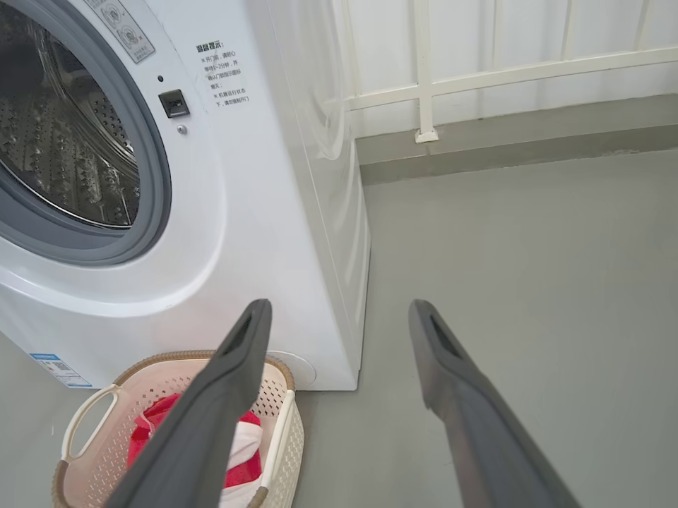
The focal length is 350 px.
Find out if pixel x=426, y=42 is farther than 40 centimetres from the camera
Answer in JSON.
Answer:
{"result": true}
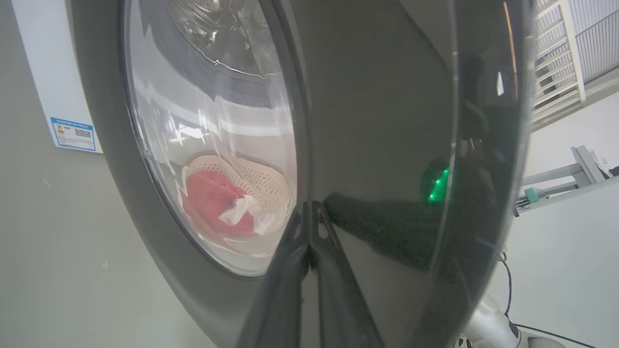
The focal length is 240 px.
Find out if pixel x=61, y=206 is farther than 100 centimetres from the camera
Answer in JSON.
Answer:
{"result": false}
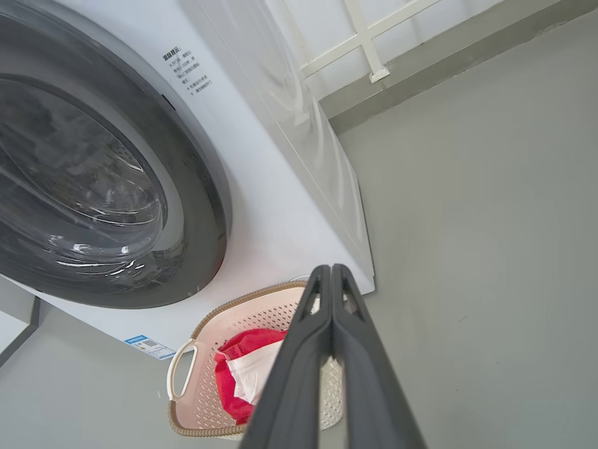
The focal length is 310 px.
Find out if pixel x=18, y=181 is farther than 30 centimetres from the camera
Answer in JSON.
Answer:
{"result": true}
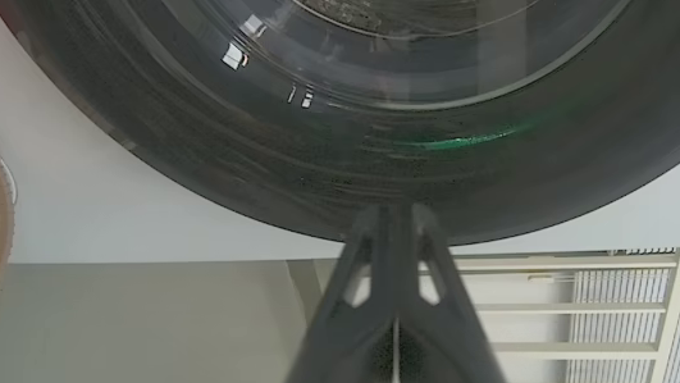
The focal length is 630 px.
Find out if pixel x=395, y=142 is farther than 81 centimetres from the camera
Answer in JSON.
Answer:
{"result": false}
